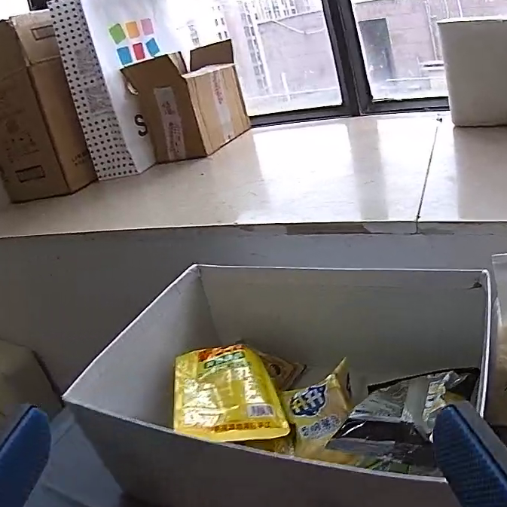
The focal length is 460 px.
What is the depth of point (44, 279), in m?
0.758
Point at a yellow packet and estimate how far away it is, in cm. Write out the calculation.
Location: (227, 397)
Endpoints: (174, 392), (276, 392)
Size in the image = 276 - 174 = 102 px
Actual size: about 8.7 cm
Depth = focal length * actual size / size in the image = 460 * 8.7 / 102 = 39.2 cm
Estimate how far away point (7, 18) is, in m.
0.726
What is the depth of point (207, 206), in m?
0.605
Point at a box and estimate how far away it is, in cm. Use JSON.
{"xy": [13, 64], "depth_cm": 77.6}
